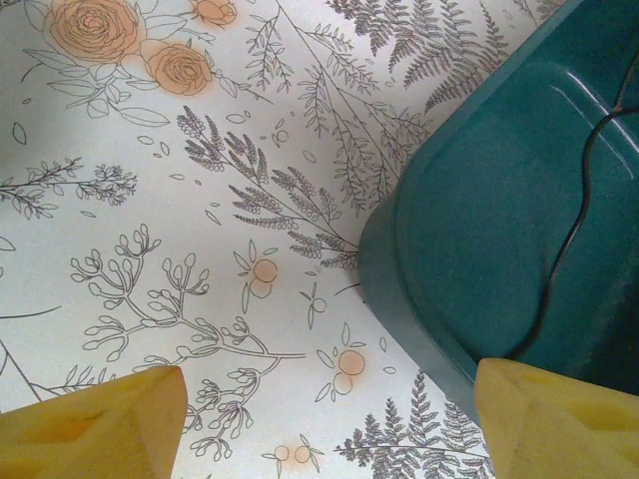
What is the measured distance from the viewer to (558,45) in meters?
0.236

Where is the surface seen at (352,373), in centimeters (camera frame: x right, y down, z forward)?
(1.4, 6.1, 17.7)

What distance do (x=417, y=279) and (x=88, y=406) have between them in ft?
0.306

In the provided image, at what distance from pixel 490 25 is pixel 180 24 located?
195mm

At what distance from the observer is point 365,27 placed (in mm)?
222

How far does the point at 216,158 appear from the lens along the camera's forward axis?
17.9 cm

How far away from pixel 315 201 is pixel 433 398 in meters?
0.111

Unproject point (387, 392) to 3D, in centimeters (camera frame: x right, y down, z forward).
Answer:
(3.0, 7.1, 18.0)

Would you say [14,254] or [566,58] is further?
[566,58]

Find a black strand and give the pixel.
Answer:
(569, 239)

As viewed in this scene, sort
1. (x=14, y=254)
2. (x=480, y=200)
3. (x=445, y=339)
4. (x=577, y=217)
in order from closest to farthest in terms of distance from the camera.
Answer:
(x=445, y=339), (x=14, y=254), (x=480, y=200), (x=577, y=217)

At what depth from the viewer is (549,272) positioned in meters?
0.221

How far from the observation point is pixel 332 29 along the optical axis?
0.215 meters

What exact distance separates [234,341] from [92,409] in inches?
3.68

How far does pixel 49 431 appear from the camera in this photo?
70 millimetres

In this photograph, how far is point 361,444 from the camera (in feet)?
0.563

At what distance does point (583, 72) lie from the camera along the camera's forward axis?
0.819 ft

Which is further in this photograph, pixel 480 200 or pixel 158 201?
pixel 480 200
